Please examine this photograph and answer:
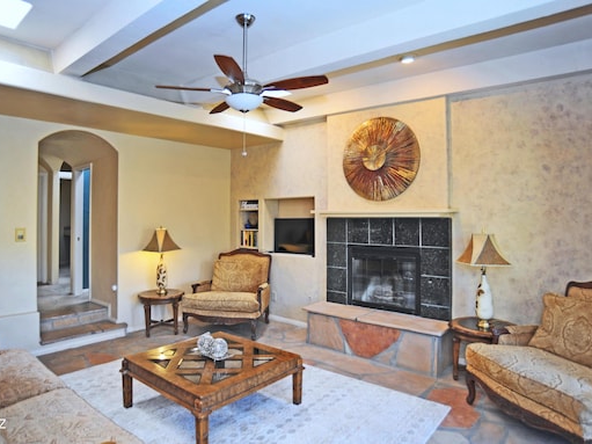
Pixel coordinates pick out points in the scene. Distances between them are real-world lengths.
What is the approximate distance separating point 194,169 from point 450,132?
3589 mm

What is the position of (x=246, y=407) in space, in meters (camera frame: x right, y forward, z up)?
(-0.39, 3.07, -1.45)

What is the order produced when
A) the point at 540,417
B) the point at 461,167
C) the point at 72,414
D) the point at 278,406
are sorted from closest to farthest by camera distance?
the point at 72,414, the point at 540,417, the point at 278,406, the point at 461,167

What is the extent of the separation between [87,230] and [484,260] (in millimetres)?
5910

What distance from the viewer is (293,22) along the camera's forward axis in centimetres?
301

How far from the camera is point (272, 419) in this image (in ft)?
9.50

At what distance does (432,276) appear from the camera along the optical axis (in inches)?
167

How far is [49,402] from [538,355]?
10.9 ft

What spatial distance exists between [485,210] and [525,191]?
15.0 inches

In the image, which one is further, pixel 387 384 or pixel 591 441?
pixel 387 384

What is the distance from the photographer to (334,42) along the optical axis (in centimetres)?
320

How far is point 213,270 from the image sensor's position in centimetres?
582

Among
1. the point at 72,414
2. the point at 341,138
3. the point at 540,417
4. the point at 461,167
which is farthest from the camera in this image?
the point at 341,138

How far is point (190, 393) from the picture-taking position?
2.41 meters

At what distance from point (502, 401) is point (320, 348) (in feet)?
6.75

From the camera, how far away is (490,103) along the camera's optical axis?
390cm

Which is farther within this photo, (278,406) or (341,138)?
(341,138)

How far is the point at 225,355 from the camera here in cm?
299

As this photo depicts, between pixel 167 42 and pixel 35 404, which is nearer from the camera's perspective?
pixel 35 404

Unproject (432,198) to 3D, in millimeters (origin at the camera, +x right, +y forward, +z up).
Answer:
(1439, 4171, 244)

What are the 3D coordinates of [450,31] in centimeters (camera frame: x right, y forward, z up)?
(104, 268, 128)

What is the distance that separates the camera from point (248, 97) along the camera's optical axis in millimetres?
2713

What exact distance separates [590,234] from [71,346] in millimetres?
5374
